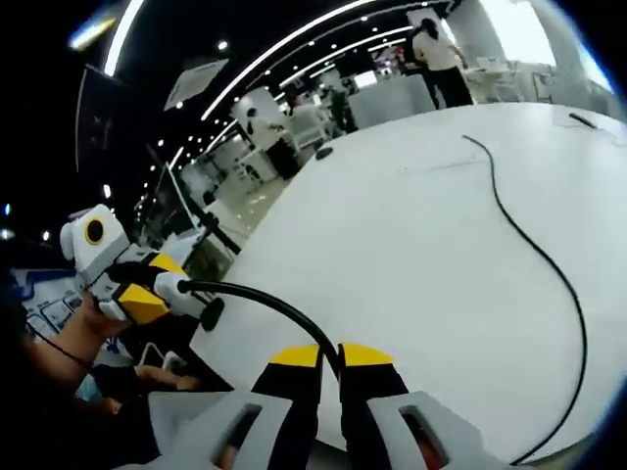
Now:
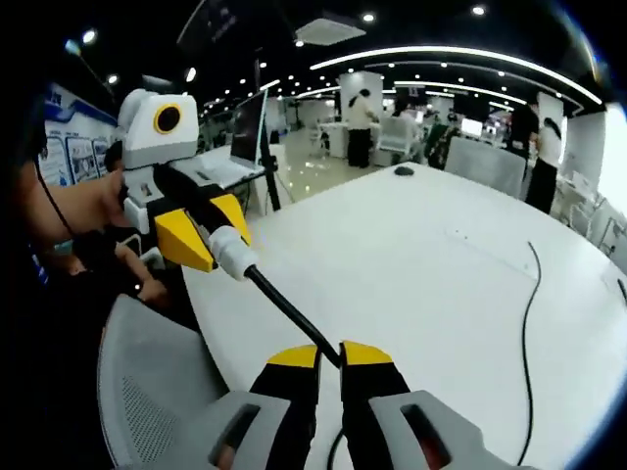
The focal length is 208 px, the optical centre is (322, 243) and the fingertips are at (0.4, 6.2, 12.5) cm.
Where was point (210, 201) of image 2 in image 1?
[149, 265]
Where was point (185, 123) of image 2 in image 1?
[108, 225]
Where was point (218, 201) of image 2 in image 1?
[154, 261]
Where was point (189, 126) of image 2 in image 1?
[111, 225]
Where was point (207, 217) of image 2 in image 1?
[149, 276]
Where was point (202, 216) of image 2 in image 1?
[146, 278]
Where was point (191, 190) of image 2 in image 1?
[135, 267]
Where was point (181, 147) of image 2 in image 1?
[116, 244]
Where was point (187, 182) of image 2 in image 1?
[131, 264]
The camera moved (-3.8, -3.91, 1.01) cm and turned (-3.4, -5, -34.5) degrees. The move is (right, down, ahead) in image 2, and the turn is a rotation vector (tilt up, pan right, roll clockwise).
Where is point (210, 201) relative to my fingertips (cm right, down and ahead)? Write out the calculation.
In image 1: (149, 265)
Lens distortion: too large to triangulate
Depth by eye ≈ 13.1 cm
Right of the camera ≈ -8.0 cm
Down from the camera ≈ -3.0 cm
Offset = (right, down, depth) − fingertips = (-8.0, -3.0, 13.1) − (0.4, 6.2, 12.5) = (-8.4, -9.2, 0.6) cm
If I closed now, would that point be between the fingertips? no
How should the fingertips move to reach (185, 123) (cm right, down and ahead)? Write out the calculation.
In image 1: (108, 225)
Lens distortion: too large to triangulate
Depth by eye ≈ 13.5 cm
Right of the camera ≈ -12.5 cm
Down from the camera ≈ -10.9 cm
Offset = (right, down, depth) − fingertips = (-12.5, -10.9, 13.5) − (0.4, 6.2, 12.5) = (-12.9, -17.1, 1.0) cm
If I closed now, would that point be between the fingertips? no
